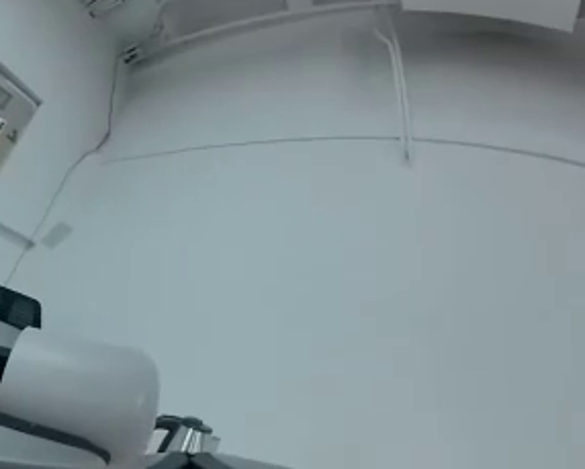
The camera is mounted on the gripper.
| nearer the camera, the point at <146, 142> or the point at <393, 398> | The point at <393, 398>. |
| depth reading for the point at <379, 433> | 0.8 meters. |
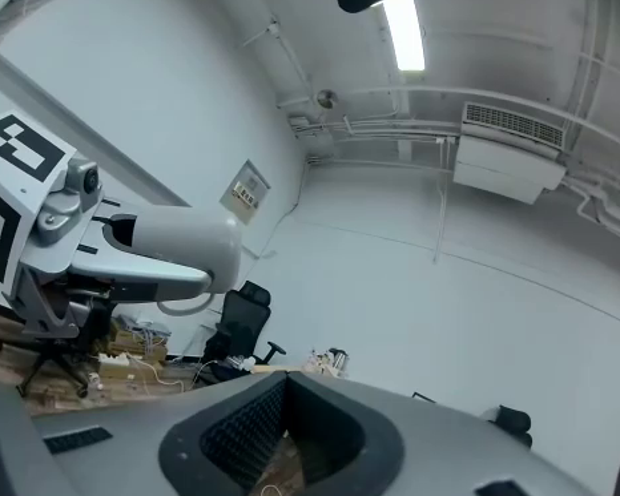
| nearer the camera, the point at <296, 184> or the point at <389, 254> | The point at <389, 254>. |
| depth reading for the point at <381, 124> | 1.9 meters. |
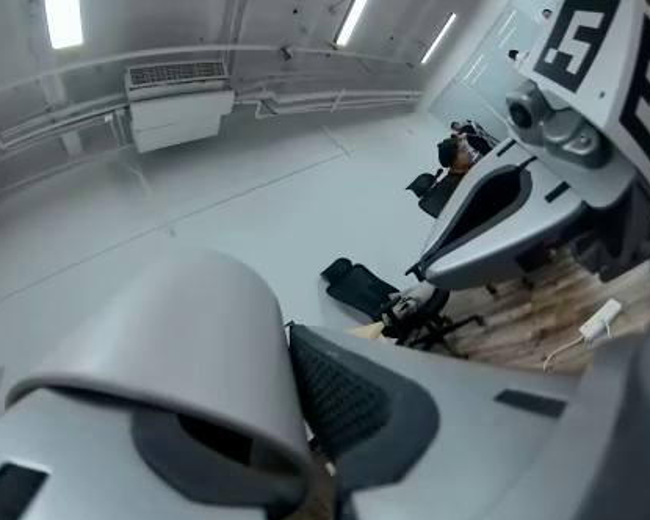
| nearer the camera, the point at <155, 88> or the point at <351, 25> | The point at <155, 88>. |
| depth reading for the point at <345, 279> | 2.1 meters. |
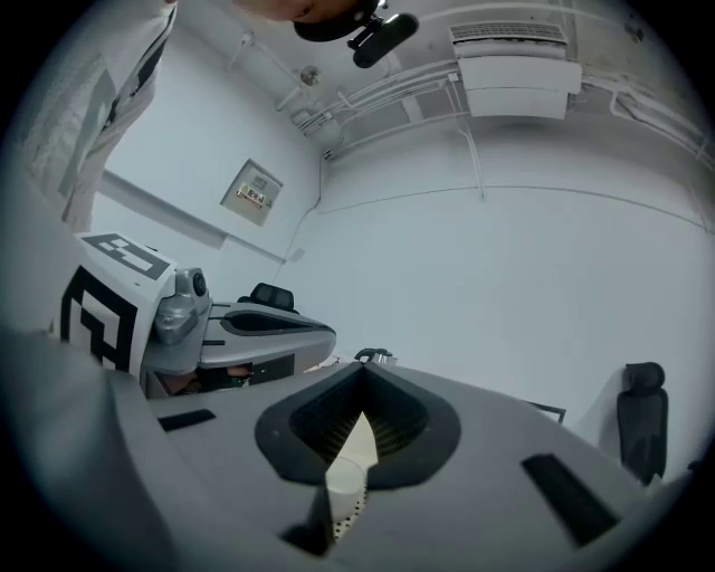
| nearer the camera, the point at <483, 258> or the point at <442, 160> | The point at <483, 258>. |
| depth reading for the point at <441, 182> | 1.1 meters. |
